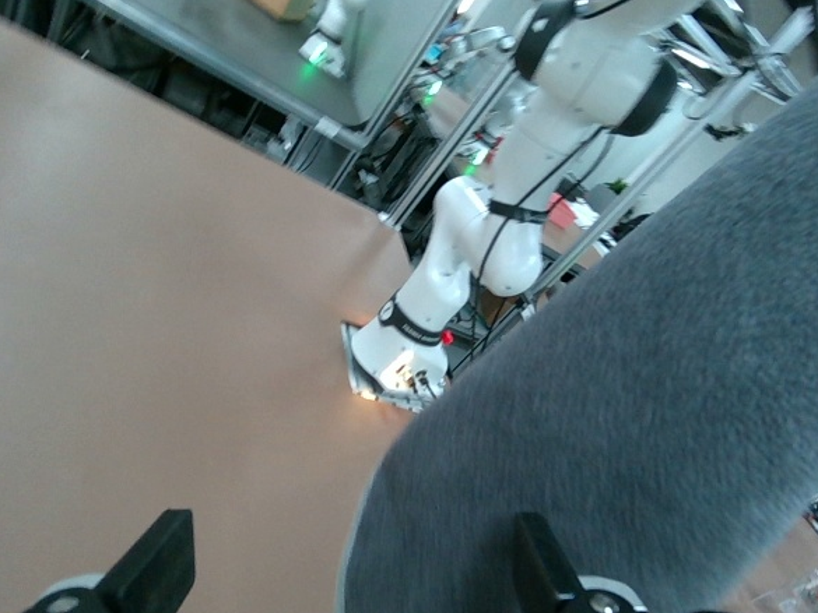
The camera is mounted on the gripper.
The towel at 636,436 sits 8.5 cm from the gripper's fingertips.
